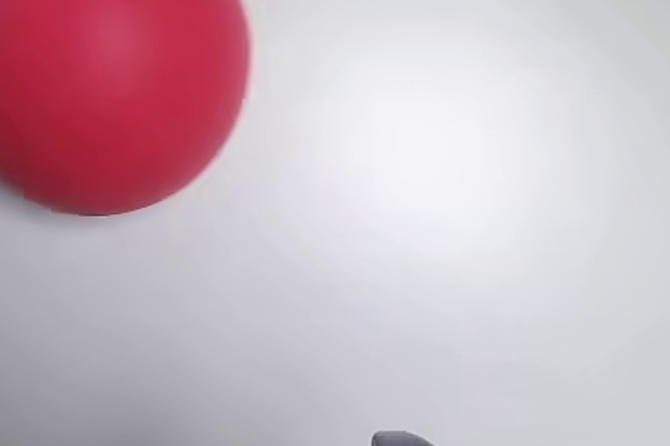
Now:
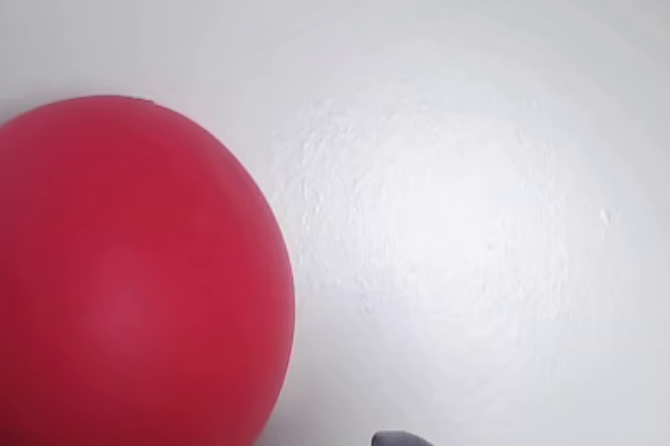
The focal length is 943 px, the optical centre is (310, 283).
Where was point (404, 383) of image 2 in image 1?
[350, 162]
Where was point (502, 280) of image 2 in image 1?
[427, 79]
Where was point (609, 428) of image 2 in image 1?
[527, 203]
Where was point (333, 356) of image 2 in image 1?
[291, 140]
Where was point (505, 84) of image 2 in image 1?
out of view
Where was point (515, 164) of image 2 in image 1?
out of view
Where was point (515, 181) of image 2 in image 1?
[436, 3]
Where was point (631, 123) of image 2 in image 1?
out of view
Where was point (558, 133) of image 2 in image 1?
out of view
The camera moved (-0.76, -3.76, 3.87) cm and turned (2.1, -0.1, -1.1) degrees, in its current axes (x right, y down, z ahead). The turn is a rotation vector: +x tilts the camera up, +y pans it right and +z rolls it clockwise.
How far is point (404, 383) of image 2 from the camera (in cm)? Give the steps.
Same point in image 1: (350, 162)
Lens distortion: small
Without the rotation = (350, 162) rotated by (-2.1, 0.1, 1.1) degrees = (353, 198)
Parallax in y = 198 - 383 = -185 px
Pixels from centre = 198 - 283 = -85 px
Depth = (focal length * move down - pixels from centre * move ahead) / parallax = (943 * (-3.76) - (-85) * 3.87) / (-185) = (-3545.68 - (-328.95)) / (-185) = -3216.73 / (-185) = 17.4 cm
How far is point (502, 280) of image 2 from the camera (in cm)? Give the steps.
Same point in image 1: (427, 79)
Lens distortion: too large to triangulate
Depth by eye ~ 17.1 cm
